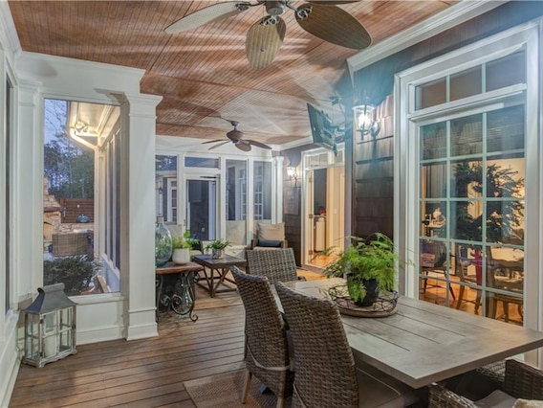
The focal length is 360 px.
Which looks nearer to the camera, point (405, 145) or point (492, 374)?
point (492, 374)

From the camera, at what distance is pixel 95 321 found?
12.0 ft

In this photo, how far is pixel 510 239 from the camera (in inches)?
103

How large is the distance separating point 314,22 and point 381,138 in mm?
1729

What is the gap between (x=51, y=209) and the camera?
140 inches

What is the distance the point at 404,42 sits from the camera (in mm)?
3217

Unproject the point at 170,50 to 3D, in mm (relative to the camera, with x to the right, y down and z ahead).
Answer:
(-944, -1433, 3372)

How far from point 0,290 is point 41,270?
1116mm

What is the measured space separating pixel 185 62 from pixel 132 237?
1879 mm

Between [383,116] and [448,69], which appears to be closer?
[448,69]

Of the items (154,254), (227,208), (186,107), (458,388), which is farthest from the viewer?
(227,208)

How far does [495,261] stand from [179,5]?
9.73 feet

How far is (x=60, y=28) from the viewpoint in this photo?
9.47 feet

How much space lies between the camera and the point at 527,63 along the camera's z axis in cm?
244

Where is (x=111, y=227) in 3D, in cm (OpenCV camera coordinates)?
(-178, 26, 398)

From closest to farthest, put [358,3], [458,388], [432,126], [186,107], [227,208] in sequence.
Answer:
[458,388] < [358,3] < [432,126] < [186,107] < [227,208]

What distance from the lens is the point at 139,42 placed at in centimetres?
318

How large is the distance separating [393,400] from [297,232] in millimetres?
6329

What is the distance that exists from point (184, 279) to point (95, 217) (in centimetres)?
128

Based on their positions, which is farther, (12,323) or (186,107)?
(186,107)

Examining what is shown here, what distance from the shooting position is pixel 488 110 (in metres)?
2.76

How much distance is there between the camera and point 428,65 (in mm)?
3087

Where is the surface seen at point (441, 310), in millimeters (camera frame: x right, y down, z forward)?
(1062, 669, 2319)
